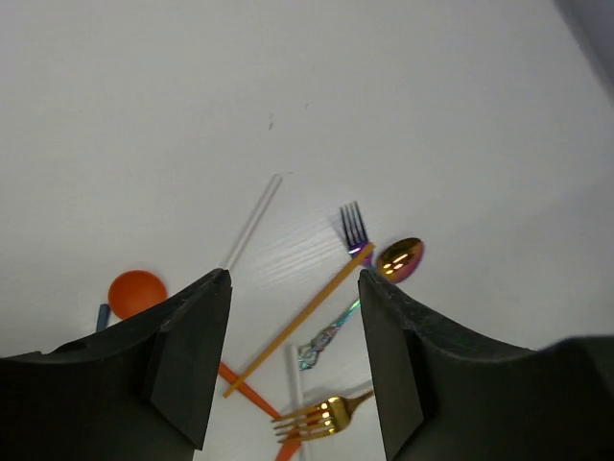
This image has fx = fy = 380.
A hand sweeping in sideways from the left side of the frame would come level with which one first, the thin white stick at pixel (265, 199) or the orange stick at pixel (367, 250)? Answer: The thin white stick
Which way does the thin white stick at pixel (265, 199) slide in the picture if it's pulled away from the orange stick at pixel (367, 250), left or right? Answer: Left
